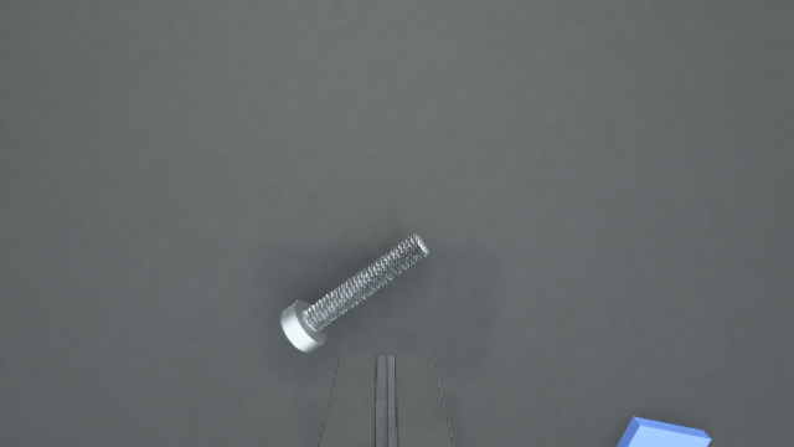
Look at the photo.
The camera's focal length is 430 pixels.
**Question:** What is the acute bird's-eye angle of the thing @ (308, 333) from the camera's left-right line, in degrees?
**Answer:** 36

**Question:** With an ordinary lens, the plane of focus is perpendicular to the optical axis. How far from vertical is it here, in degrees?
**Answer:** 71

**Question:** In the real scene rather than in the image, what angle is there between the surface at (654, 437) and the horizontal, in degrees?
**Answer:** 0

